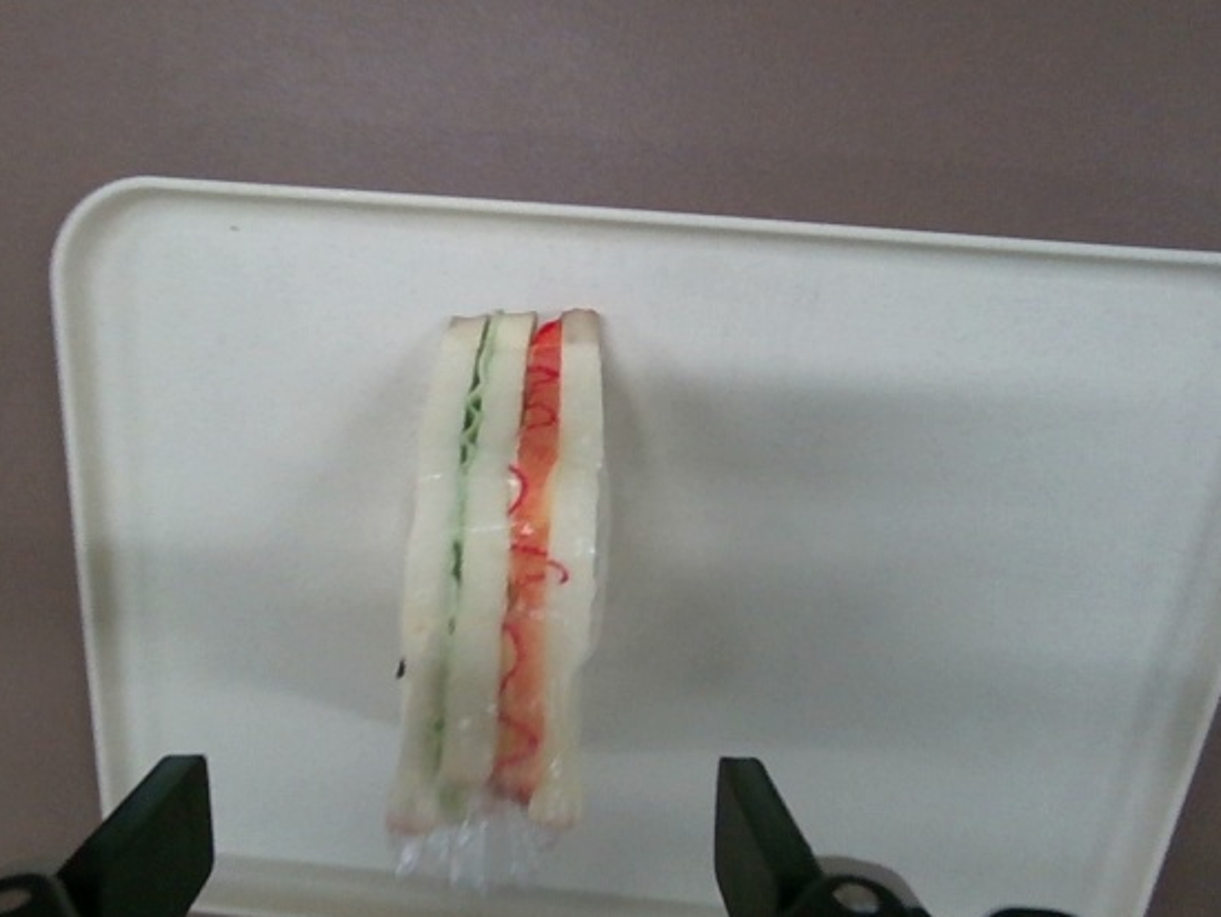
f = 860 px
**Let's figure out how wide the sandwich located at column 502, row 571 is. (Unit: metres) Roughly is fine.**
around 0.05 metres

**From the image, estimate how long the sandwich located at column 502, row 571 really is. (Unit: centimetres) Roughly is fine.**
around 14 centimetres

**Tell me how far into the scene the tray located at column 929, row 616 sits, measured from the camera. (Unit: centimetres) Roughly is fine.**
around 28 centimetres

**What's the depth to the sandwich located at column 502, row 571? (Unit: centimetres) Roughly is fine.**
around 22 centimetres

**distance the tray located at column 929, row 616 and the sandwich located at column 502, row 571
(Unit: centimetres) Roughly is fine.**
around 16 centimetres

